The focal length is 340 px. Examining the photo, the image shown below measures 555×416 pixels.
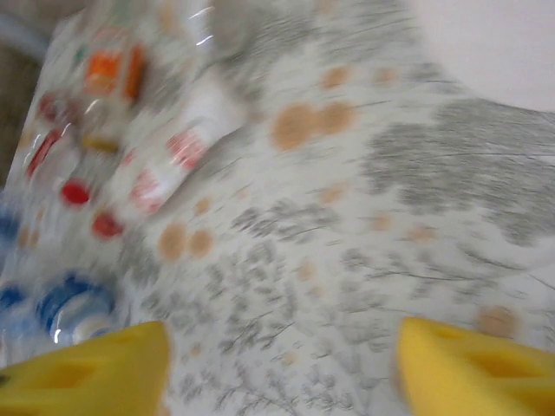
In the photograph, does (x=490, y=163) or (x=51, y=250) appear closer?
(x=490, y=163)

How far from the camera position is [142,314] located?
35.5 centimetres

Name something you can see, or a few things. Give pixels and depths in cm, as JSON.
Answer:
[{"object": "bench", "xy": [364, 225], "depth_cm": 25.1}]

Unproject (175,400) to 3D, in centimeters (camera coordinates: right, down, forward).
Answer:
(-9.5, 17.6, 30.6)

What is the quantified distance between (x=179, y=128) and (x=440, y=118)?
22.5 centimetres

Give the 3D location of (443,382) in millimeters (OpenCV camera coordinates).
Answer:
(34, 37, 71)

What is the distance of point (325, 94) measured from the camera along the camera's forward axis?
29.6cm

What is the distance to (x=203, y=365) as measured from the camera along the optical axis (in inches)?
11.76

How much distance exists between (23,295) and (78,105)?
0.282 meters

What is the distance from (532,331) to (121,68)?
0.479 m

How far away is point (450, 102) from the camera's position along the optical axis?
238mm

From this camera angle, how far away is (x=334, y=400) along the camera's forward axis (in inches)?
9.16

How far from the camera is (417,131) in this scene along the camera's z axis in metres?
0.246

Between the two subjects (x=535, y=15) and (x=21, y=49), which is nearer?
(x=535, y=15)

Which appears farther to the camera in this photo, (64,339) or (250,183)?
(64,339)

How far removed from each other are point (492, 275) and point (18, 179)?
2.409ft

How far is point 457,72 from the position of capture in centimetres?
24.0

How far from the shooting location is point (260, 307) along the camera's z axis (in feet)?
0.923
